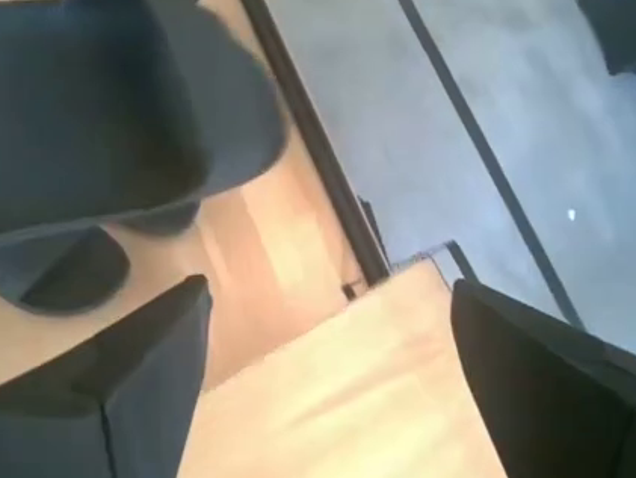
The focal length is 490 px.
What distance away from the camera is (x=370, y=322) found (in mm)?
394

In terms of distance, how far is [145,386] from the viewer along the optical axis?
0.234ft

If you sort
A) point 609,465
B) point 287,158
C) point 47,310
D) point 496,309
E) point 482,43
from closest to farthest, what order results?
point 609,465 → point 496,309 → point 47,310 → point 287,158 → point 482,43

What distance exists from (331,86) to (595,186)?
1.366 meters

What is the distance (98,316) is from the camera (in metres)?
0.439

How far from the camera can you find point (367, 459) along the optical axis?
36.1cm

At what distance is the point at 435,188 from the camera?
6.216 ft

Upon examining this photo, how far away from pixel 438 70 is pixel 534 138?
542mm

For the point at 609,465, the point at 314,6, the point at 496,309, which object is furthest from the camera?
the point at 314,6

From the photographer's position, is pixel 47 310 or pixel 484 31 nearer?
pixel 47 310

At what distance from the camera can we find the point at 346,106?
1.814 metres

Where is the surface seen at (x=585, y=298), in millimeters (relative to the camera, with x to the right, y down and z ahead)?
(1090, 243, 2073)

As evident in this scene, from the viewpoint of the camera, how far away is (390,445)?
0.371 m

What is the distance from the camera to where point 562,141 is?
2.314m

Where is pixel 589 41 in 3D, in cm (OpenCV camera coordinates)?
(144.7, -105.4, 265.8)

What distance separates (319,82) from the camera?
178.7 centimetres

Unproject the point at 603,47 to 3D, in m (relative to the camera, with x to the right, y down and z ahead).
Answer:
(1.541, -1.036, 2.700)

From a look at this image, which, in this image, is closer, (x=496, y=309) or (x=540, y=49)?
(x=496, y=309)

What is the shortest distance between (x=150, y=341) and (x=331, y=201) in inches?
20.17

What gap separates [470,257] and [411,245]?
264mm

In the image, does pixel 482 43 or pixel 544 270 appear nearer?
pixel 544 270

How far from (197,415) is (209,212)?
0.799ft

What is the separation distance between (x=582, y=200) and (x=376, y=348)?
2.188 meters
